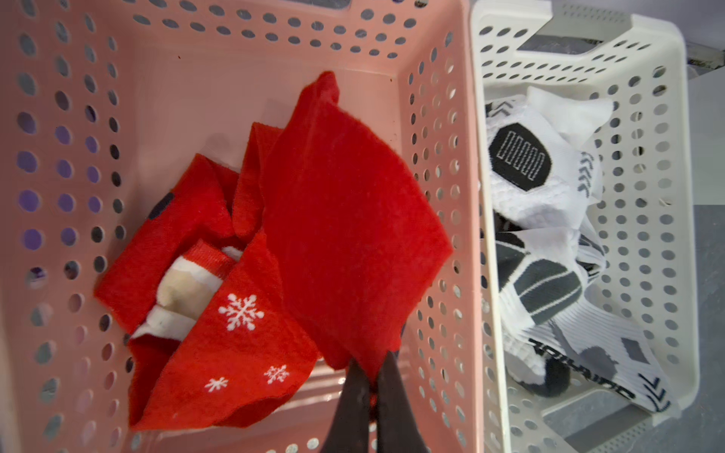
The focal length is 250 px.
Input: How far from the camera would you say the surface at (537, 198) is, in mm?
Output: 200
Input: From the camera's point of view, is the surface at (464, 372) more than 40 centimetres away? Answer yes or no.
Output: no
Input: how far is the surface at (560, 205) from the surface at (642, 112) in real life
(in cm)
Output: 12.2
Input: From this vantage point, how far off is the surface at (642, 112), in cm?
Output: 22.7
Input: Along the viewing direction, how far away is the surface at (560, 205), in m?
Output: 0.205
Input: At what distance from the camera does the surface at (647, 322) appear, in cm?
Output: 24.2
